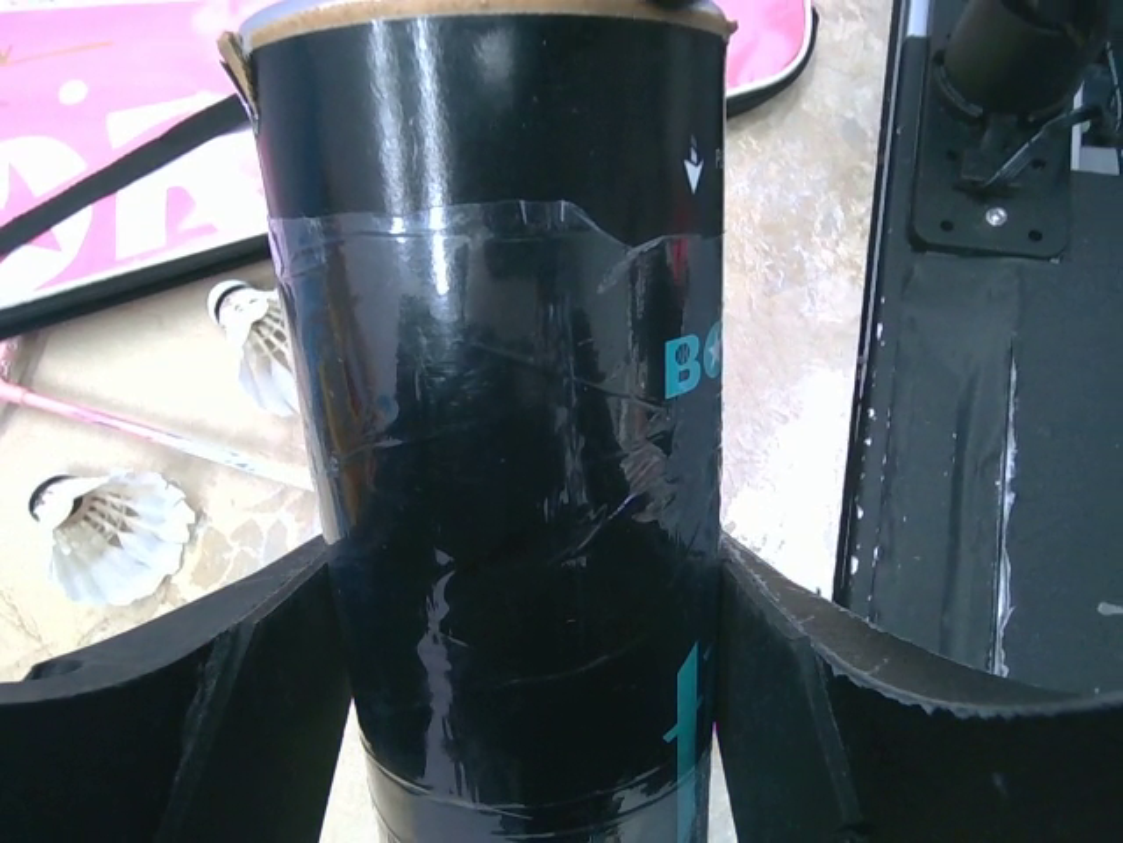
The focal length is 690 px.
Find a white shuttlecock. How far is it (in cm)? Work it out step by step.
Location: (118, 525)
Opposite edges: (109, 474), (120, 605)
Size in the image = √((120 - 109)² + (605 - 474)²) = 131 px
Physical size ≈ 6.6 cm
Depth = focal length × physical size / size in the image = 690 × 6.6 / 131 = 34.8 cm
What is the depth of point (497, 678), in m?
0.09
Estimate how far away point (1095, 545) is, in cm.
29.0
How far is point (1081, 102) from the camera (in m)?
0.34
